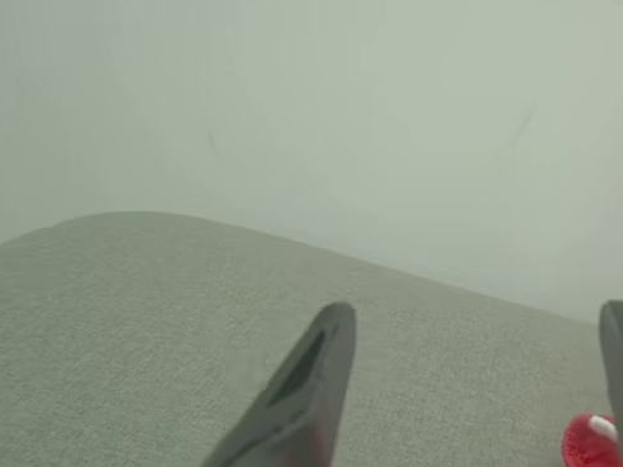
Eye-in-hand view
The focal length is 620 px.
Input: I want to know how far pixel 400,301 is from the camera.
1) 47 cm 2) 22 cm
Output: 1) 47 cm
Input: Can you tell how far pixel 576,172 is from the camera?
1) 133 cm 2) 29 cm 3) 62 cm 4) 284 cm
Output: 3) 62 cm
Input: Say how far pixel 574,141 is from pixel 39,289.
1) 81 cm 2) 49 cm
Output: 2) 49 cm
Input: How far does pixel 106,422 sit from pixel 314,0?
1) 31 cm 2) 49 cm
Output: 2) 49 cm
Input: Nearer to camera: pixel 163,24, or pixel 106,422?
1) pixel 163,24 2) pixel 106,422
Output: 2) pixel 106,422
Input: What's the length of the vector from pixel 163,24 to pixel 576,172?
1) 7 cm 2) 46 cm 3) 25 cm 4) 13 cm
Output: 2) 46 cm
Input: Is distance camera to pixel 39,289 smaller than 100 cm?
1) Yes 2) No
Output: 1) Yes
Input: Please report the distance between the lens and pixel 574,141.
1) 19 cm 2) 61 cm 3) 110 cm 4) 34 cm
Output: 2) 61 cm
